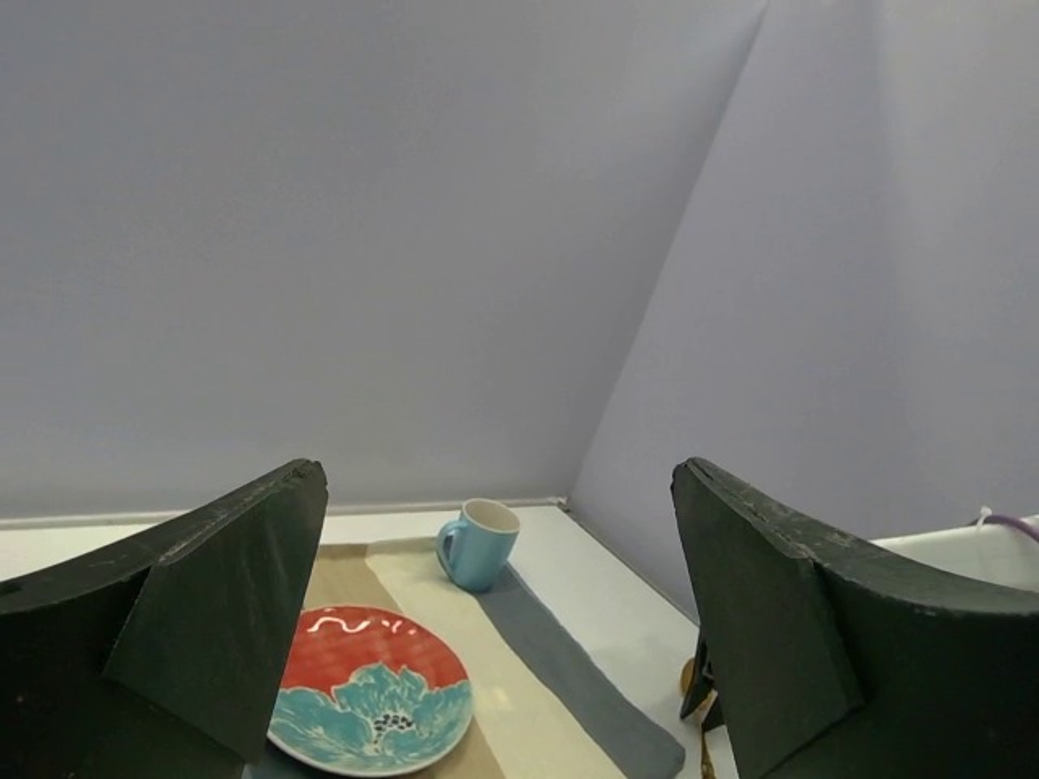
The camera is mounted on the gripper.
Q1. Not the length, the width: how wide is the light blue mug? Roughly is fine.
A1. roughly 0.09 metres

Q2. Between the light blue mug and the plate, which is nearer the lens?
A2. the plate

